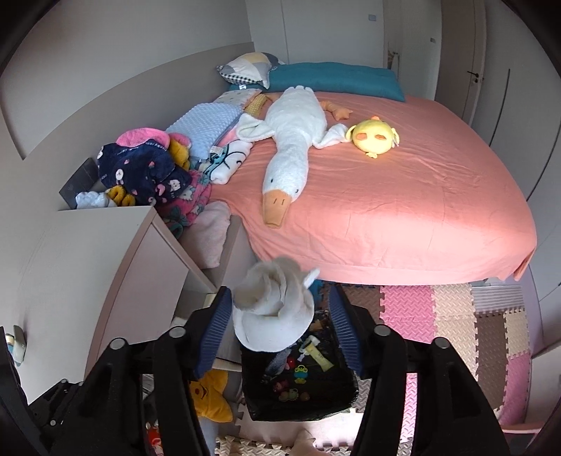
Looking through the camera, the yellow star toy at (210, 396) is about 642 mm away.
Along the camera's viewing axis, the bin at (298, 382) is 686 mm out.
Relative to the camera, the yellow plush at (373, 135) sits at a depth of 732 mm.
Along the viewing axis, the point at (211, 119) lies beyond the pink sheet at (403, 210) by 173 mm.
Judging by eye, the point at (253, 416) is 485 mm from the camera.
The image puts the point at (273, 126) at a depth of 801 mm.
The camera depth at the point at (408, 134) is 894 mm.
The real-world distance between the yellow star toy at (210, 396) and the yellow plush at (373, 135) is approximately 1219 mm.
